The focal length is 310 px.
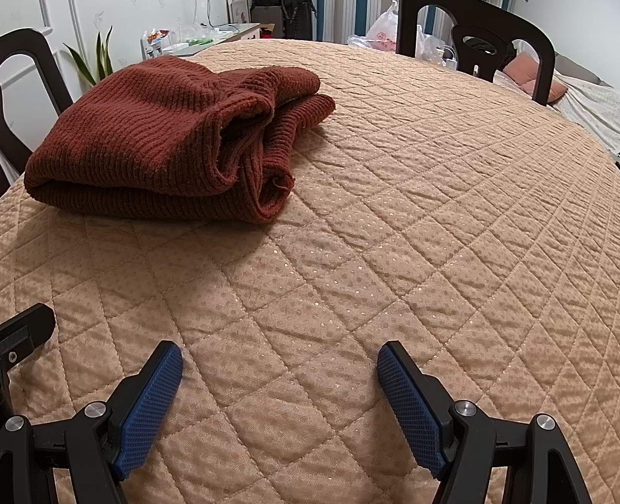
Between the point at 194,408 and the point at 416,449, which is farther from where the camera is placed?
the point at 194,408

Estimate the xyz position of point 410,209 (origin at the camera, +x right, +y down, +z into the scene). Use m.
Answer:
(0.063, -0.027, 0.185)

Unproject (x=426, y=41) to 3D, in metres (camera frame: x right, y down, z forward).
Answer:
(0.595, -1.020, 1.167)

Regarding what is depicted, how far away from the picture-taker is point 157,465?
0.278ft

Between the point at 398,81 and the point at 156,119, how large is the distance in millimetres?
320

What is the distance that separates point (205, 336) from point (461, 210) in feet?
0.57

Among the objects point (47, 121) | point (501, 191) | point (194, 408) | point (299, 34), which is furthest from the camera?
point (299, 34)

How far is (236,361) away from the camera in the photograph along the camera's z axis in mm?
118

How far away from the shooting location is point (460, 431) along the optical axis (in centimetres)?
6.8

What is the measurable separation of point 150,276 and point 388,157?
182 millimetres

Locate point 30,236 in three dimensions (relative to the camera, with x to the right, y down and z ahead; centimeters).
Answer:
(-19.2, -1.4, 14.8)

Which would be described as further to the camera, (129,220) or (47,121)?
(47,121)

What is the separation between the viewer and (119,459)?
0.05 m

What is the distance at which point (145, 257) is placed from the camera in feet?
0.48

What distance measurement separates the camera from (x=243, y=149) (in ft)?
0.47

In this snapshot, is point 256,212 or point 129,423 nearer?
point 129,423

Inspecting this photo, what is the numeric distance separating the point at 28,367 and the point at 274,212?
0.514 feet

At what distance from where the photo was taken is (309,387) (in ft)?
0.37

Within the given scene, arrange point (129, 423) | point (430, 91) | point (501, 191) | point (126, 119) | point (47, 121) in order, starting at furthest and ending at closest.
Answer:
point (47, 121)
point (430, 91)
point (501, 191)
point (126, 119)
point (129, 423)

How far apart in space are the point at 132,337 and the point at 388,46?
1532 mm

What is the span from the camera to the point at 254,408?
4.16 inches

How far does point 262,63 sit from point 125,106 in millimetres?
273

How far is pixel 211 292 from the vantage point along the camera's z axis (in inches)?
5.41
